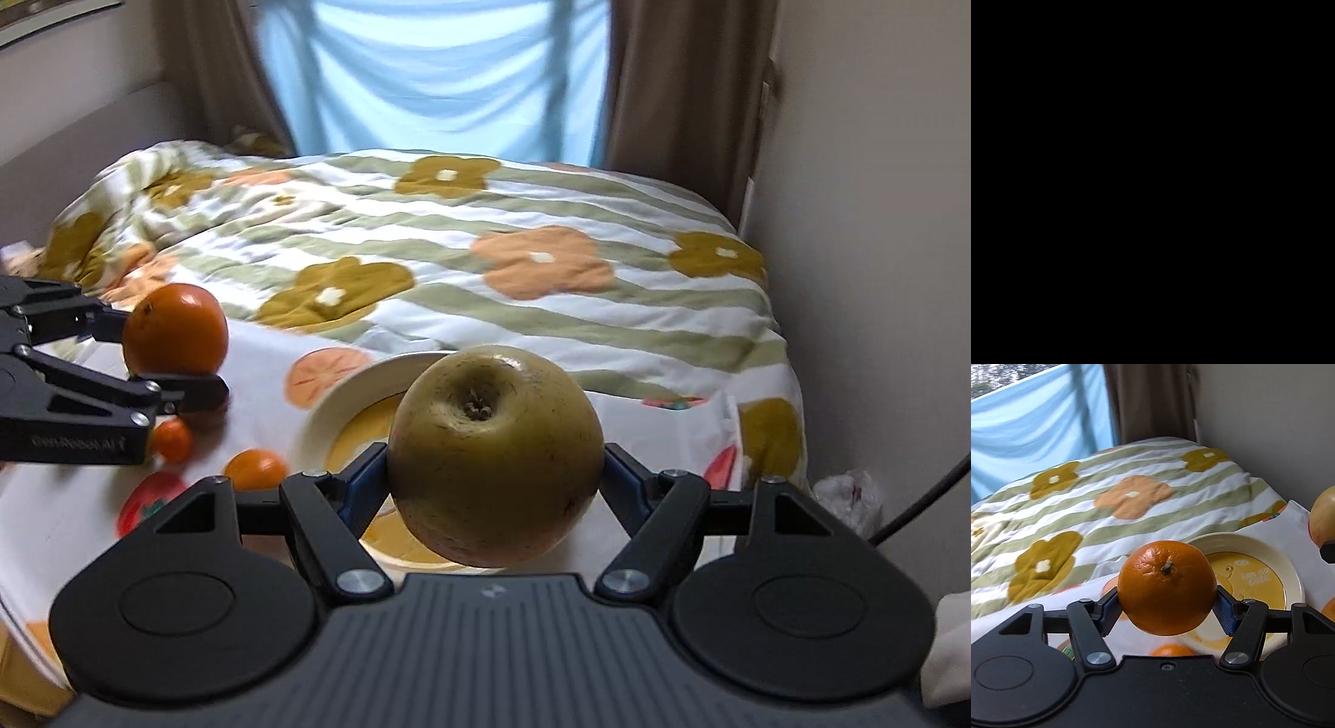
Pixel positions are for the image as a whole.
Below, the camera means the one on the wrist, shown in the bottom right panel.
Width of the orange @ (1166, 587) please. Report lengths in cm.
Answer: 5.3
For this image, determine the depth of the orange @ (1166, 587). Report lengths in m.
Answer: 0.112
